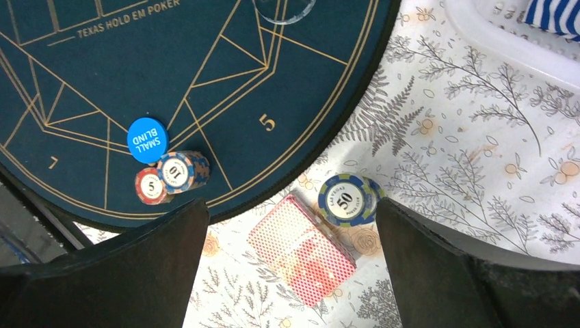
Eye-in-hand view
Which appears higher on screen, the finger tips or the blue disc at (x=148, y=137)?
the blue disc at (x=148, y=137)

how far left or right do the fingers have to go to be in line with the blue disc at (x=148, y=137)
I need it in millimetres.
156 millimetres to the left

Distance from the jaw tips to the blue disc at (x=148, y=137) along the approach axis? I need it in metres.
0.148 metres

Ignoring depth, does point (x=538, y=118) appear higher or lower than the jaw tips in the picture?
higher

